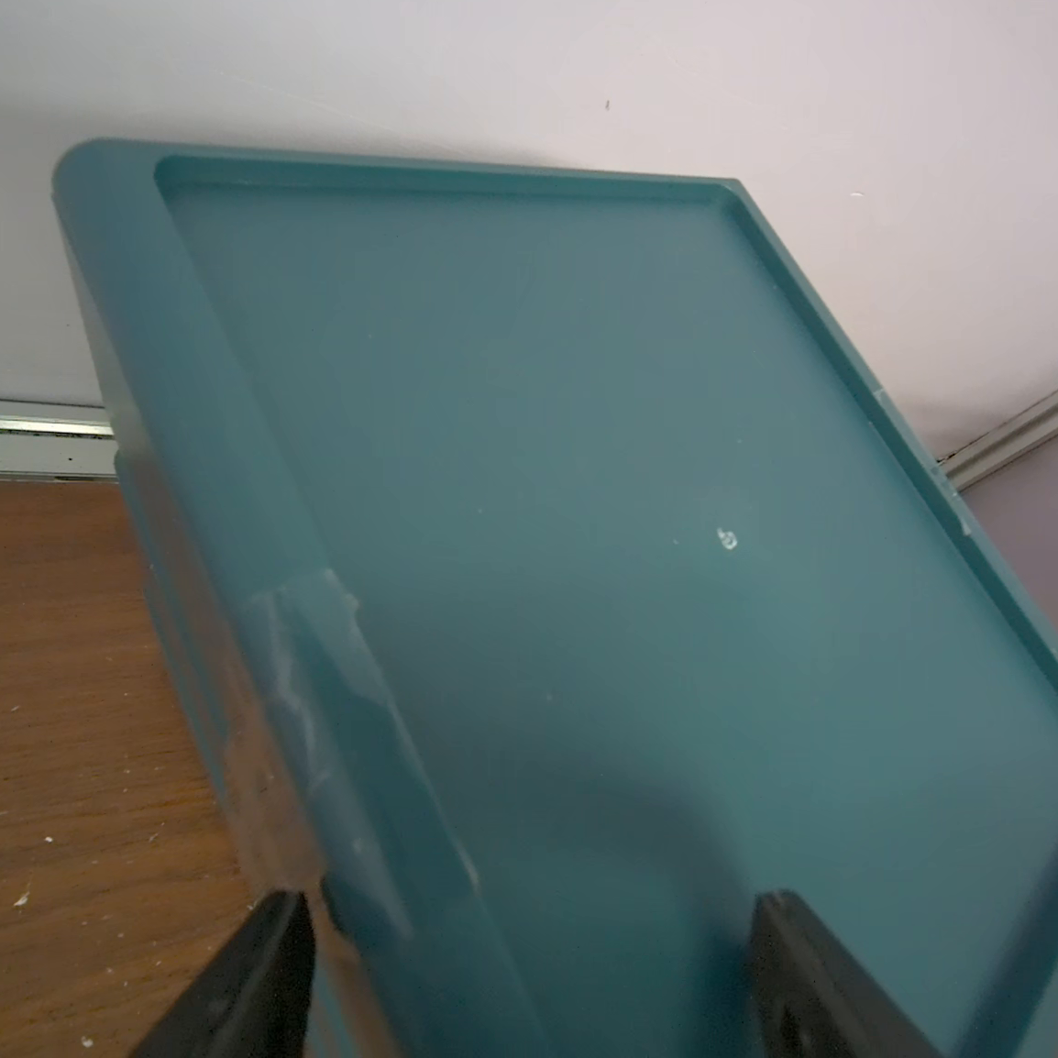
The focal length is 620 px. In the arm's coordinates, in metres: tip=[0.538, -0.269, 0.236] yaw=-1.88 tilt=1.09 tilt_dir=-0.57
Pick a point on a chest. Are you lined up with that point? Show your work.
Chest: at (619, 531)
Where the gripper would land if lowered straight down: (545, 883)
Gap right in the image ≈ 0.014 m
Gap up in the image ≈ 0.059 m
Image right, in the arm's axes = (cos(yaw), sin(yaw)) = (cos(-1.88), sin(-1.88)) = (-0.304, -0.953)
Image up, in the arm's axes = (-sin(yaw), cos(yaw)) = (0.953, -0.304)
Move = gap right × image right + gap up × image up = 0.014 × (-0.304, -0.953) + 0.059 × (0.953, -0.304) = (0.052, -0.031) m
New position = tip + move = (0.538, -0.269) + (0.052, -0.031) = (0.590, -0.300) m
Distance to move = √(0.052² + (-0.031)²) = 0.061 m
Lined up (within 0.02 m)? 0.061 ≥ 0.02, so no
